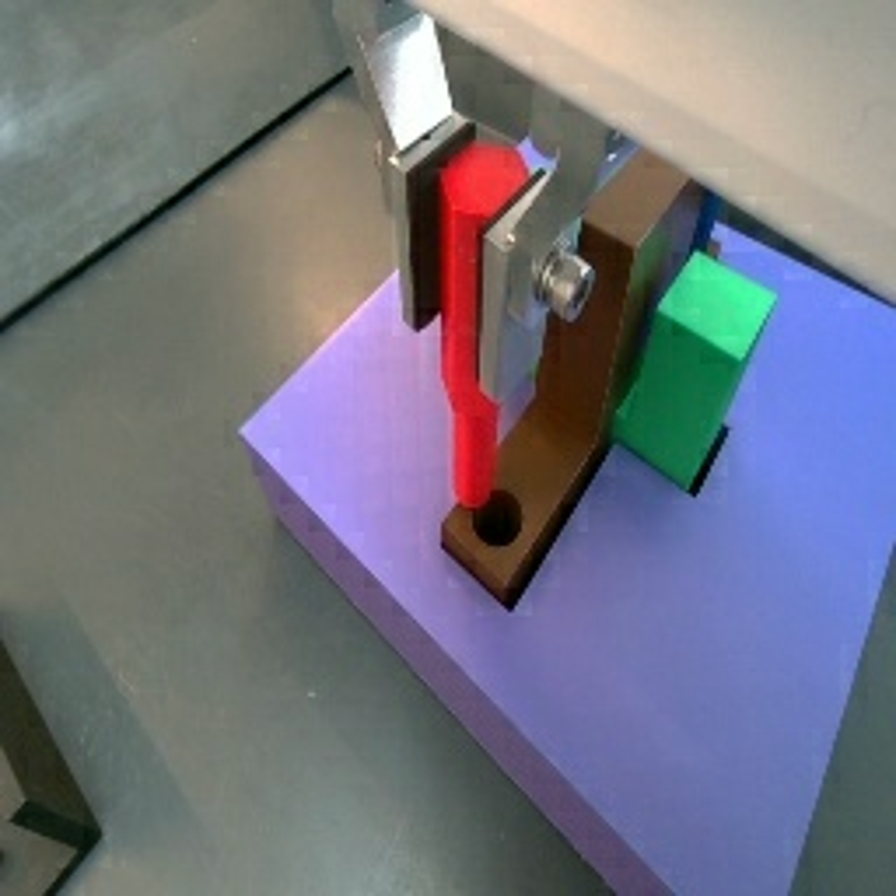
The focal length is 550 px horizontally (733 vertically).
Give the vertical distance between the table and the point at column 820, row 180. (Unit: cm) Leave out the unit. 20.2
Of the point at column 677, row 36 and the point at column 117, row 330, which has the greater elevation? point at column 677, row 36
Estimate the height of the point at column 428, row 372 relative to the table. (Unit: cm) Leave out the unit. 5.4
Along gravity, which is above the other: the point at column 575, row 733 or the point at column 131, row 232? point at column 575, row 733
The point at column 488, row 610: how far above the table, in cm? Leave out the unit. 5.4
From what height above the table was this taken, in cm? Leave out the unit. 23.8
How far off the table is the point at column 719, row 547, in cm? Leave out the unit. 5.4
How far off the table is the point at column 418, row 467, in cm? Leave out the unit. 5.4
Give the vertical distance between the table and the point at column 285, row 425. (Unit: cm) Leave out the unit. 5.4
